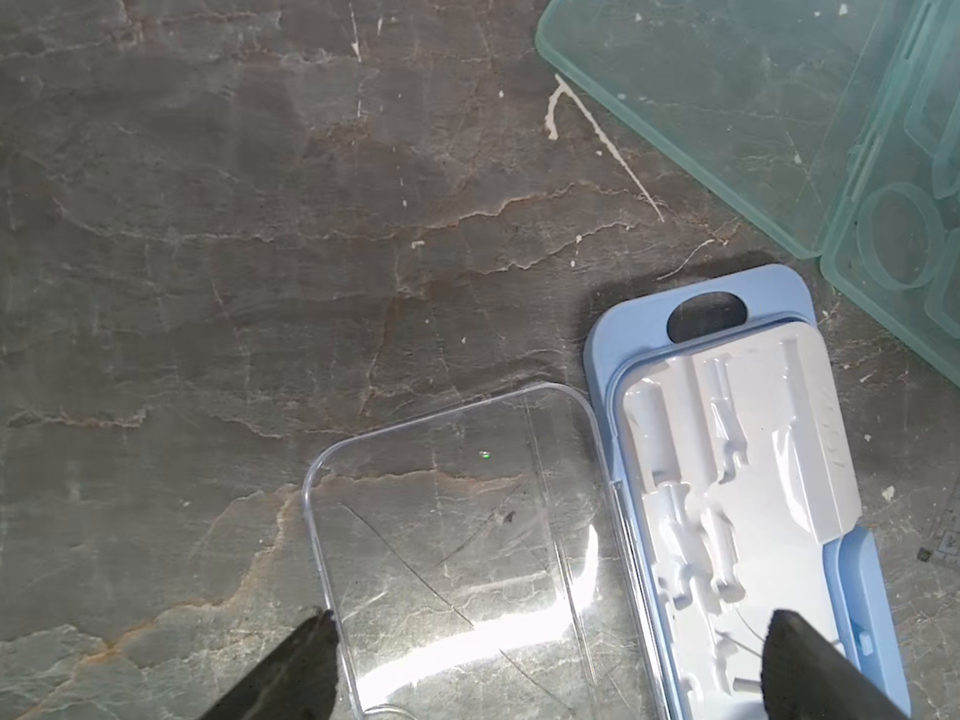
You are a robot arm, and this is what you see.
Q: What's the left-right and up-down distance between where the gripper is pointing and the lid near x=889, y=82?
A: right: 16.9 centimetres / up: 9.1 centimetres
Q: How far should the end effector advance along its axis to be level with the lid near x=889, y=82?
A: around 22.4 centimetres
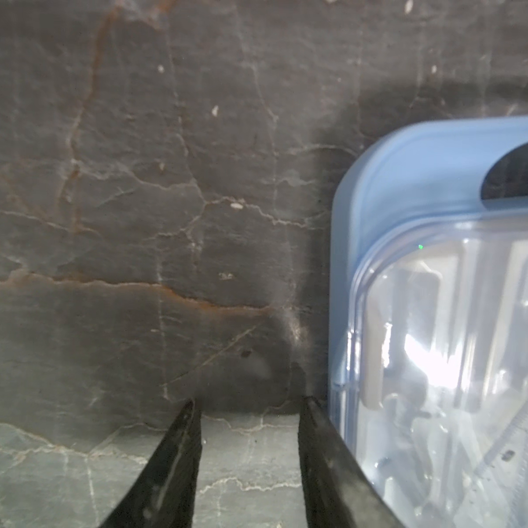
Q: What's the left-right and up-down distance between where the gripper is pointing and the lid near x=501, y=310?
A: right: 6.8 centimetres / up: 4.0 centimetres
